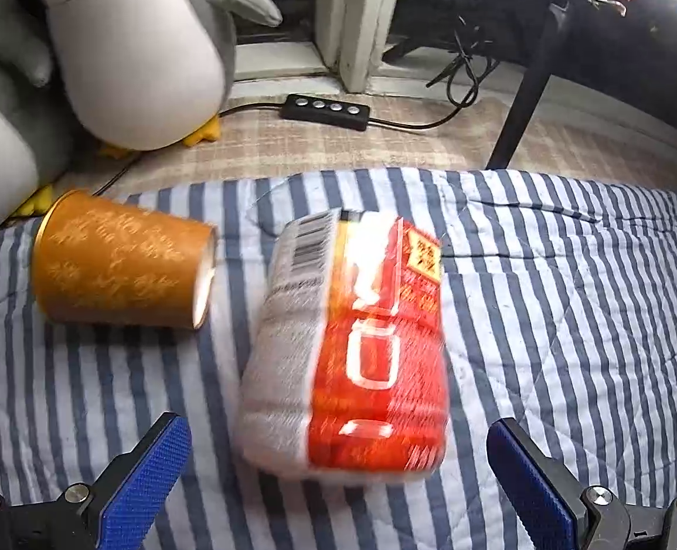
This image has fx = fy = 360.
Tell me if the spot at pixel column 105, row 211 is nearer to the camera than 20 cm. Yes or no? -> yes
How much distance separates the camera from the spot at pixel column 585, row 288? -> 21.6 cm
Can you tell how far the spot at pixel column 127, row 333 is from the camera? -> 17.0 cm
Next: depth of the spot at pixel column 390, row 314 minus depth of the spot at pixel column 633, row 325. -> -9.5 cm
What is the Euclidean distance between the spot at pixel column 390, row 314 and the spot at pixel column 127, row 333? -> 14.2 cm
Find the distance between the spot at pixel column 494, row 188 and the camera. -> 23.3 cm
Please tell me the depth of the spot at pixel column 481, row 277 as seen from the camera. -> 20.8 cm
